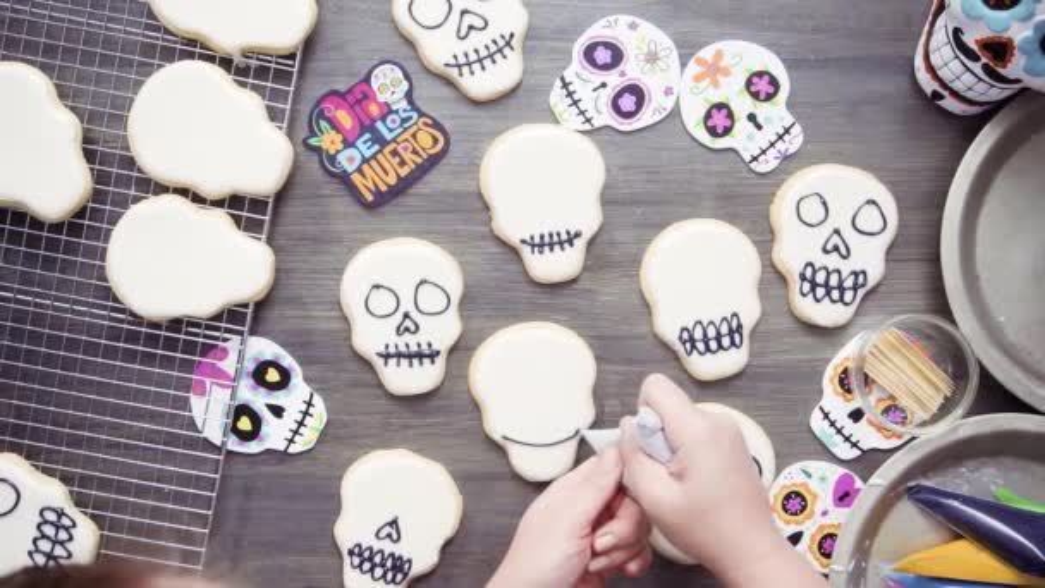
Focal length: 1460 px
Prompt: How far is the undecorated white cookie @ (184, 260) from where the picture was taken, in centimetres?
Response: 88.3 centimetres

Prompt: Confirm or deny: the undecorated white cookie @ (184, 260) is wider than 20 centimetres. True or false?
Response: false

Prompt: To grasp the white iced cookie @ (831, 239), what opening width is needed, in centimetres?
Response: 7.3 centimetres

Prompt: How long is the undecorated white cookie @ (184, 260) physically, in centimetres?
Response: 10.1 centimetres

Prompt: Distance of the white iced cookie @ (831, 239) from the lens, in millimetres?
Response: 906 millimetres

